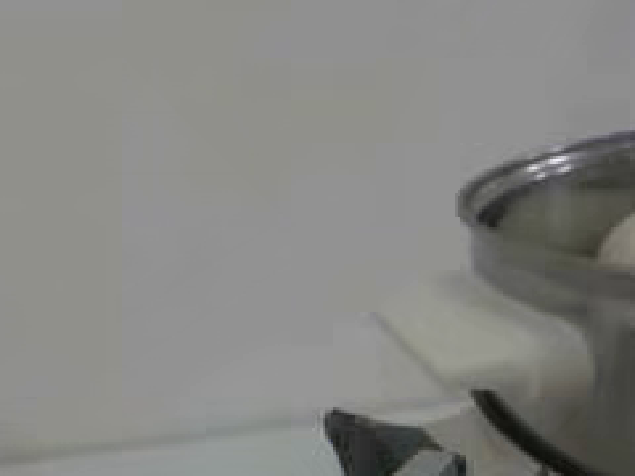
> Pixel [564, 186] vs pixel [9, 405]: is the first one nearer the camera? True or false?
True.
> Distance between pixel [459, 241] and pixel [9, 405] please
(Unit: inches)
About 14.2 inches, straight-line.
> For this image, determine the depth of pixel [85, 379]. (Unit: inches)
Its depth is about 25.6 inches.
> Estimate the camera's range to pixel [109, 231]. (Unit: inches)
Pixel [109, 231] sits about 24.8 inches away.
